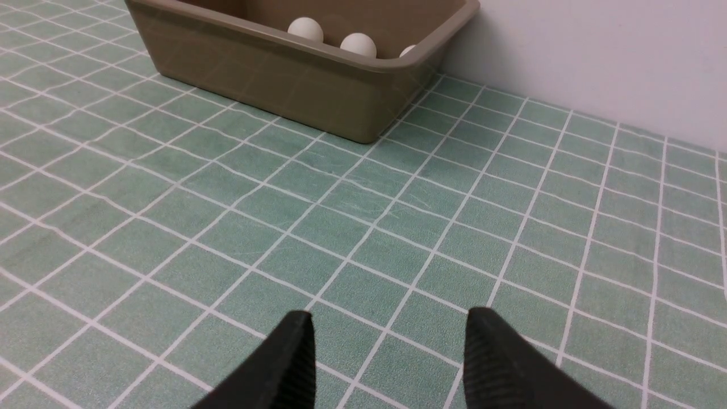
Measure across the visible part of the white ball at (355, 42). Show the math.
True span: about 3.5 cm
Edges: (344, 39), (376, 48)
Span in pixels = sqrt((376 - 344)^2 + (48 - 39)^2) = 33 px
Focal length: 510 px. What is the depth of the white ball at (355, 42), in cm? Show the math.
Depth = focal length * true span / span in pixels = 510 * 3.5 / 33 = 54.1 cm
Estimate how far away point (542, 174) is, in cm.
44.8
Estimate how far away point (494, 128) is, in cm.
50.5
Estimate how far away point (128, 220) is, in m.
0.354
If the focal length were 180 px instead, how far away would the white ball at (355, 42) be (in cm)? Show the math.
Depth = focal length * true span / span in pixels = 180 * 3.5 / 33 = 19.1 cm
